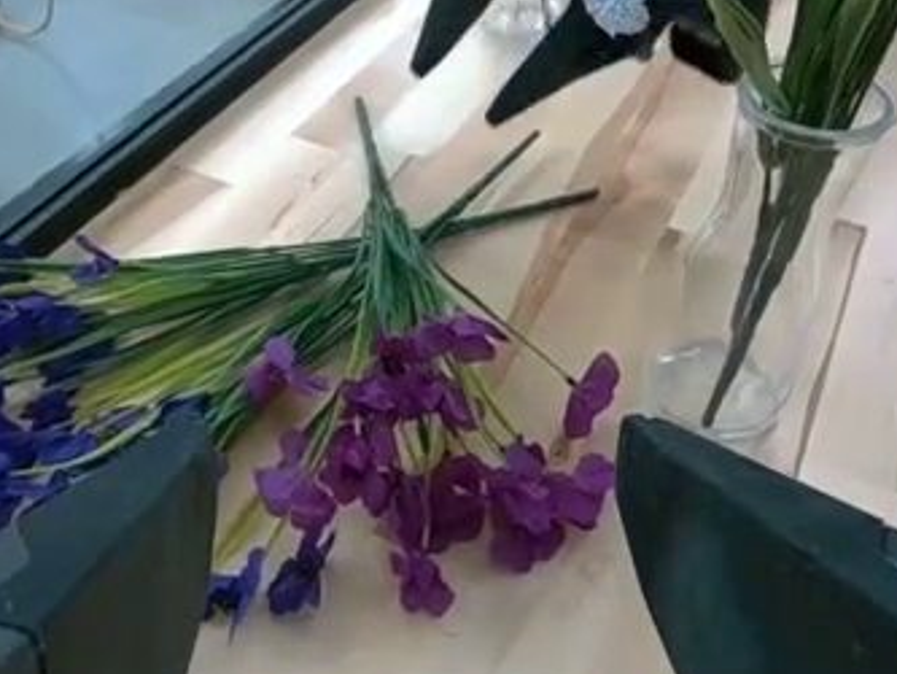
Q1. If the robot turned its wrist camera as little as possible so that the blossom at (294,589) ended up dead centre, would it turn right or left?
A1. left

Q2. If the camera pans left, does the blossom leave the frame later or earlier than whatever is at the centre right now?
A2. later

